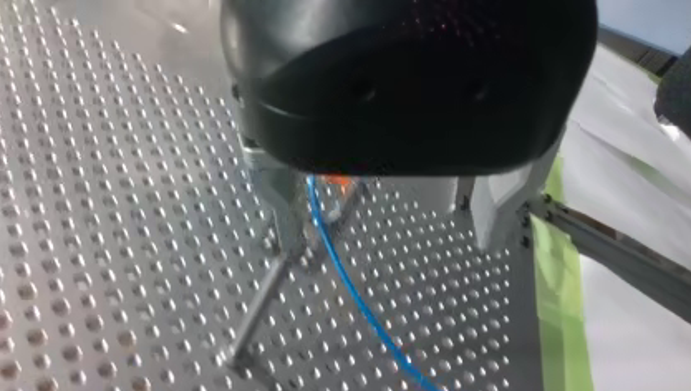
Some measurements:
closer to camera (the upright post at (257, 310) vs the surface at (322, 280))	The upright post at (257, 310)
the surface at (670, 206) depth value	695mm
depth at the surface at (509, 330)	413mm
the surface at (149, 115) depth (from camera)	412mm
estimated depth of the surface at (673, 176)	770mm
